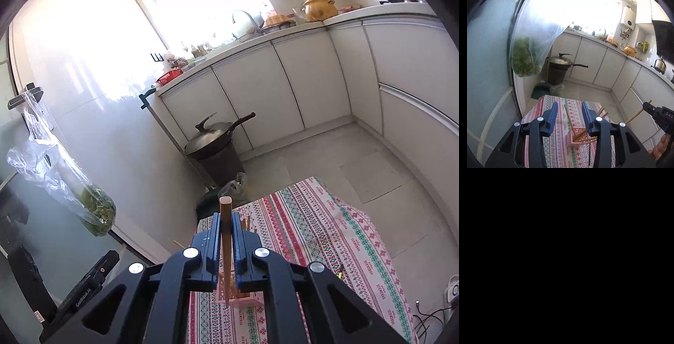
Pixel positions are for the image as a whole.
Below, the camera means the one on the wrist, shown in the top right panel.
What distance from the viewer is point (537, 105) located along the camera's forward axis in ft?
1.551

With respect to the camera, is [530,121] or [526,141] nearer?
[526,141]

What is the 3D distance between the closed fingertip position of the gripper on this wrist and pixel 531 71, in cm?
11.5

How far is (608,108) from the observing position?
1.008 meters

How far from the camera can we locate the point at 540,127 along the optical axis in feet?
0.227

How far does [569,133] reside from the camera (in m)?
0.300

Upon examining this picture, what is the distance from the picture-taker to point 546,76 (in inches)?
41.42

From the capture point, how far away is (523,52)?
143 mm

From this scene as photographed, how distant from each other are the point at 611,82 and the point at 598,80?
0.881 ft

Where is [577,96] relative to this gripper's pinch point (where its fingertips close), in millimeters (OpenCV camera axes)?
(88, 131, 931)

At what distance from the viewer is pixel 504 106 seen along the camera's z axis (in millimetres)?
218

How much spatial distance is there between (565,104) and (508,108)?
36.3 cm

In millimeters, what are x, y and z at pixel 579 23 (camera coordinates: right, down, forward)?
(172, -1255, 1283)

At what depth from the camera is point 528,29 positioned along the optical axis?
4.56 inches

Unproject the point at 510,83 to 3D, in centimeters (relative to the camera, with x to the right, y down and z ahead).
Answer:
(-24.5, -0.5, 25.8)

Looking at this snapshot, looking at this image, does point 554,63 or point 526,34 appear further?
point 554,63

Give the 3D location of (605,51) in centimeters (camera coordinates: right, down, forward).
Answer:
(50.7, -48.7, 101.5)

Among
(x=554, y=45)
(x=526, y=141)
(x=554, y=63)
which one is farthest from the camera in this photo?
(x=554, y=45)

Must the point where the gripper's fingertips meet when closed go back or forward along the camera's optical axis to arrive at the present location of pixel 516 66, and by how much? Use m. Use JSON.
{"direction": "forward", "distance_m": 0.021}

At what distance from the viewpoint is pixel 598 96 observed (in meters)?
1.199

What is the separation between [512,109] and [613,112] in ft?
3.723

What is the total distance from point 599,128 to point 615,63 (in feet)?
4.254

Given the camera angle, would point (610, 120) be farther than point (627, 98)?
No

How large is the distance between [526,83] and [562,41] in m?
0.734

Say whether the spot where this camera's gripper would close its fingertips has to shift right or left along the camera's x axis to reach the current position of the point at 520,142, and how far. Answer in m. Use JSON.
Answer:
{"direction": "left", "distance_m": 0.046}

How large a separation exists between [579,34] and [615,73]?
85.0 centimetres

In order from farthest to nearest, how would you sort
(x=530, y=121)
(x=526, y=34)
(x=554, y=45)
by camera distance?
(x=554, y=45), (x=530, y=121), (x=526, y=34)
